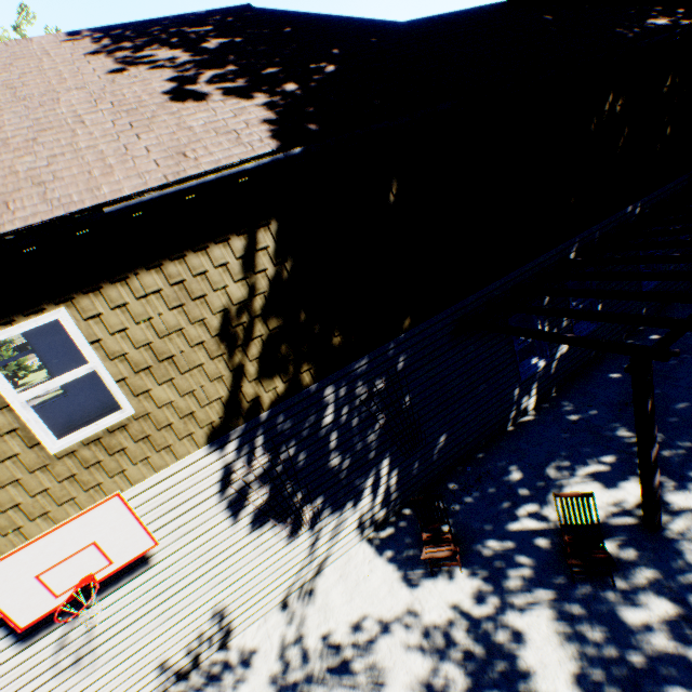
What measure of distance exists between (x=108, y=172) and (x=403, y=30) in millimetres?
7298

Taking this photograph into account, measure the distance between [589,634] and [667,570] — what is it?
1.47m

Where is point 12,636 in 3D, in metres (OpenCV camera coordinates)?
(-4.48, 3.90, 4.64)

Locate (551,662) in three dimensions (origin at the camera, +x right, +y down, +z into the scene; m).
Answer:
(2.61, 4.01, 4.38)

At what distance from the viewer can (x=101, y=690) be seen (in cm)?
527

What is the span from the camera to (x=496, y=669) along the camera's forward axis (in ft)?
14.8

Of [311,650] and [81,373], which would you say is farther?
[311,650]

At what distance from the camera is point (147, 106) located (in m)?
5.51

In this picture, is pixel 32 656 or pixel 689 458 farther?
pixel 689 458

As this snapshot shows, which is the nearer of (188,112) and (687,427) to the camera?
(188,112)

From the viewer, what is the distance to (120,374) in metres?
4.65

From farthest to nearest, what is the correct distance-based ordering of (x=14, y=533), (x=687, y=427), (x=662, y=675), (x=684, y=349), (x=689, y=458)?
1. (x=684, y=349)
2. (x=687, y=427)
3. (x=689, y=458)
4. (x=14, y=533)
5. (x=662, y=675)

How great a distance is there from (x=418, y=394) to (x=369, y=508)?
8.17ft

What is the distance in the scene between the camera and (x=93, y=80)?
6098 millimetres

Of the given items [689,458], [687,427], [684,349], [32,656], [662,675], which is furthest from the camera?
[684,349]

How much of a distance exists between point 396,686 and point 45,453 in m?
5.60

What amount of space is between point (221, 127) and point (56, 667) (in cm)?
817

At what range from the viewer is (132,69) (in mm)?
6391

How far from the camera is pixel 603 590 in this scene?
4.85m

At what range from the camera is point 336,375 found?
6.06 meters

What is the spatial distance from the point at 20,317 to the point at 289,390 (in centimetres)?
352

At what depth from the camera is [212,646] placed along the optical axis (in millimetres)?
5945

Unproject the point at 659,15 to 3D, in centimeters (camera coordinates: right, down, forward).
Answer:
(769, -811, 850)
